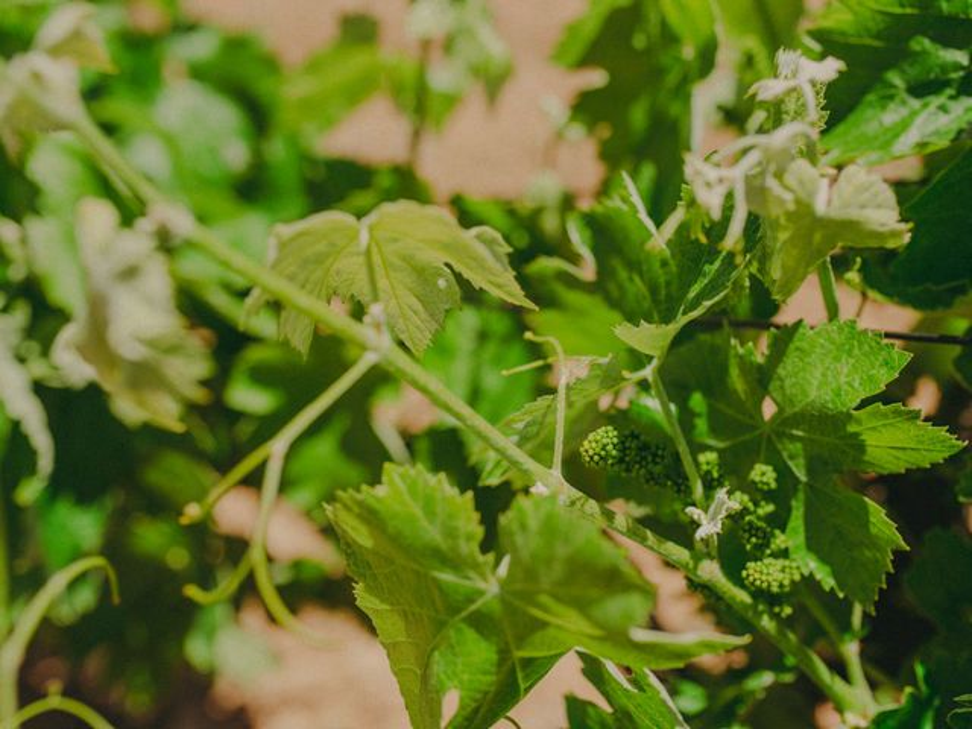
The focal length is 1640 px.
(1) What's the as-the-crow-flies distance from the grape leaf at (804,401) to the young leaf at (389,265)? A rough figure will do.
Solution: Approx. 0.13 m.
(2) What is the Euclidean distance between the grape cluster at (631,456) and the green stem at (508,450)? A rough figure will do.
Solution: Approx. 0.07 m.
(3) Guess how far the green stem at (508,450) is from the lens. A rough figure will do.
Solution: Approx. 0.41 m.
(4) Please tell me the depth of the grape leaf at (804,401) as seen from the camera. A rough figure will do.
Solution: Approx. 0.47 m.
